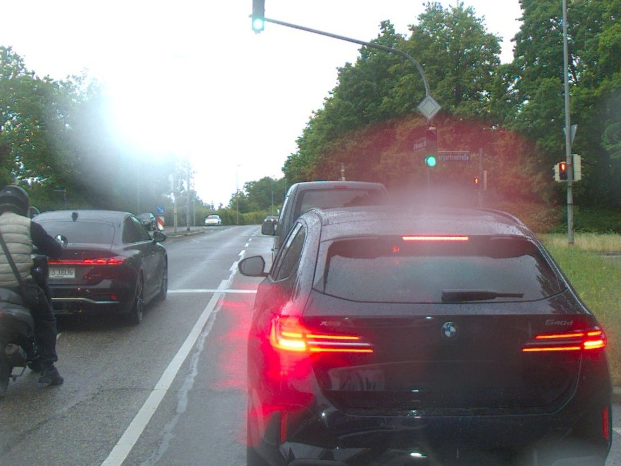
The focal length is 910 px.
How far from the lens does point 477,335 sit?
4.21 metres

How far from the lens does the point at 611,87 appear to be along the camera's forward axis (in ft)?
143

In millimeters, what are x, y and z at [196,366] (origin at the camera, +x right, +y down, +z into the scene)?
(-1112, 1234, 8867)

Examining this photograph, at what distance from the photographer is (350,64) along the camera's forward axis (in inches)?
2731

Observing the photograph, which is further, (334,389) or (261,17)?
(261,17)

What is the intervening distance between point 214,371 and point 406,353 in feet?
15.6

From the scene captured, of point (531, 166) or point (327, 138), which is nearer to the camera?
point (531, 166)

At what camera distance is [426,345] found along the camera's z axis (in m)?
4.21

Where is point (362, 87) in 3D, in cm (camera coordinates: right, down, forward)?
(381, -1021, 6663)

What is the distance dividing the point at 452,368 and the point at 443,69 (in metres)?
56.4

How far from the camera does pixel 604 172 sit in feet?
164

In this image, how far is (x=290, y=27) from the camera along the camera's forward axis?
1956 centimetres

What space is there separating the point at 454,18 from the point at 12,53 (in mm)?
35245

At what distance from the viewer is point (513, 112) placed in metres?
49.9

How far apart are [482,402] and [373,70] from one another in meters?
63.2

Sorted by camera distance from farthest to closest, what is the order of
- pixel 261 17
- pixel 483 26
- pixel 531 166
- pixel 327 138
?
pixel 327 138
pixel 483 26
pixel 531 166
pixel 261 17

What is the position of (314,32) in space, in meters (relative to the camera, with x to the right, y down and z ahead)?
(0.08, -4.15, 19.61)

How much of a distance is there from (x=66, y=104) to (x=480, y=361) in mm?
70657

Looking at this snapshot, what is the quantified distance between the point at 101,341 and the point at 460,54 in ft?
173

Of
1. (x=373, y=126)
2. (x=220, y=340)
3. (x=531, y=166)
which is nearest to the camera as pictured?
(x=220, y=340)

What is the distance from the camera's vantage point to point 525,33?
50.9m

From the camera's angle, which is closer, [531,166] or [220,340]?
[220,340]

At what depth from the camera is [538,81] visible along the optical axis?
4996cm
